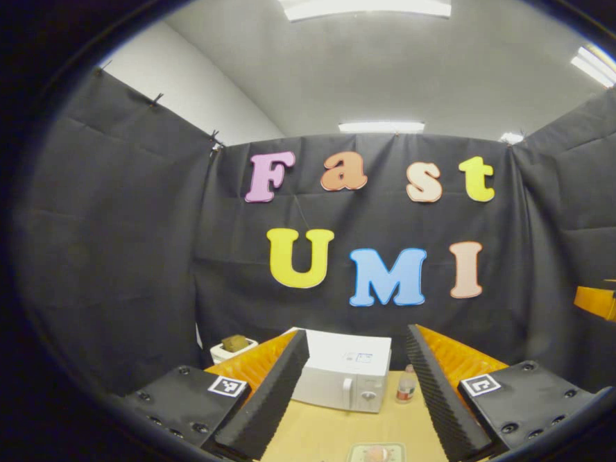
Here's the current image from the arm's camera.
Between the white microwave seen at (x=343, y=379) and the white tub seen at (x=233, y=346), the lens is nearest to the white microwave.
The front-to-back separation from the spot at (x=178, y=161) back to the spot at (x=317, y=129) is 194.1 centimeters.
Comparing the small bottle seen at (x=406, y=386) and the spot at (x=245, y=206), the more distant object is the spot at (x=245, y=206).
